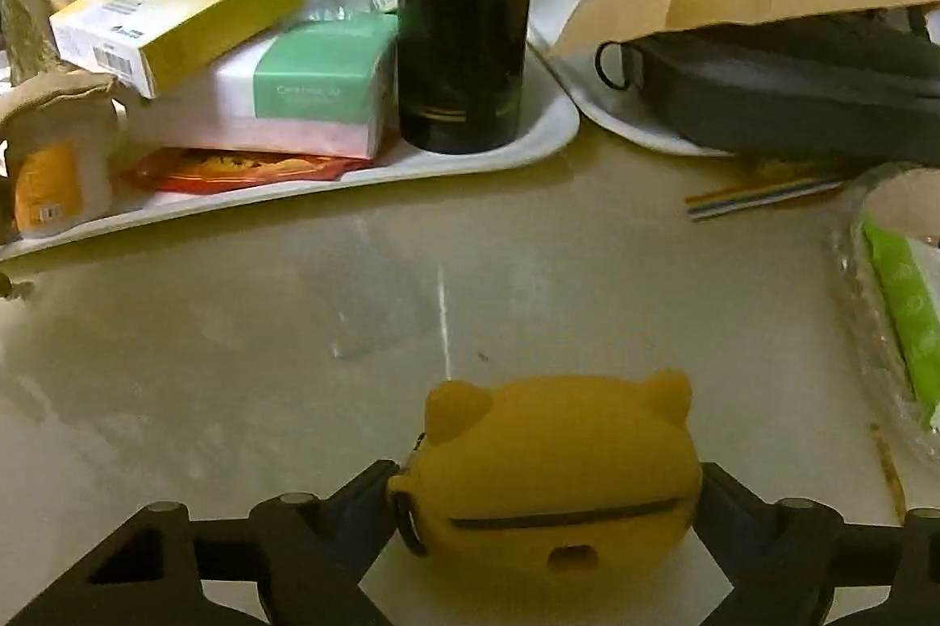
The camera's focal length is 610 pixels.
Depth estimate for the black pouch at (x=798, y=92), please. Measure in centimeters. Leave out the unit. 24.6
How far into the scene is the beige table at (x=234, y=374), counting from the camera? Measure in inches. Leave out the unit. 7.5
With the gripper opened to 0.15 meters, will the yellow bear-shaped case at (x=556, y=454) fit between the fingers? yes
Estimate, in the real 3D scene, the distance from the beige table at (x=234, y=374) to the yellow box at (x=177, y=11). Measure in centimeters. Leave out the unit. 16.3
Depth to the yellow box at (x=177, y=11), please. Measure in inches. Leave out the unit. 7.9
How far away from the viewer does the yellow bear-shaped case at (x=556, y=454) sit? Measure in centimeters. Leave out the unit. 11.1
